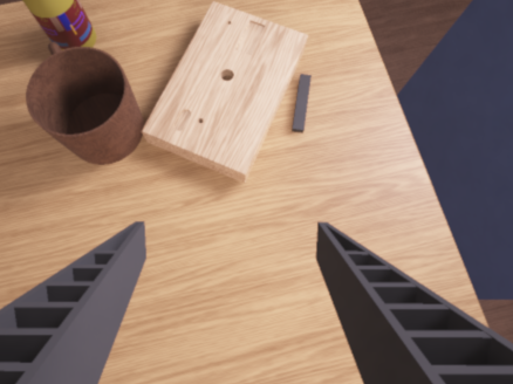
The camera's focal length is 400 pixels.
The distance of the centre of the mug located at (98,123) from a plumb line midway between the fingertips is 21.6 cm.
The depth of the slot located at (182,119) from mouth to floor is 0.3 cm.
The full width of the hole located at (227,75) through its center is 1.5 cm.
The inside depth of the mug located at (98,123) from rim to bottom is 8.3 cm.
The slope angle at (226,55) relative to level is 0 deg.
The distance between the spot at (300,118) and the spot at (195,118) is 11.6 cm.
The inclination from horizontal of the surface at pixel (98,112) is 0 deg.
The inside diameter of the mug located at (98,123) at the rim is 8.9 cm.
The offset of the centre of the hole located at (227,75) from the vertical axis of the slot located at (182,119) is 7.1 cm.
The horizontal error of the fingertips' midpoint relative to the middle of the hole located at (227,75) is 21.1 cm.
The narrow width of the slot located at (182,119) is 1.2 cm.
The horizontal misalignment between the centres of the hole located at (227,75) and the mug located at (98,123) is 14.6 cm.
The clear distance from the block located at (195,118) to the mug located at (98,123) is 0.6 cm.
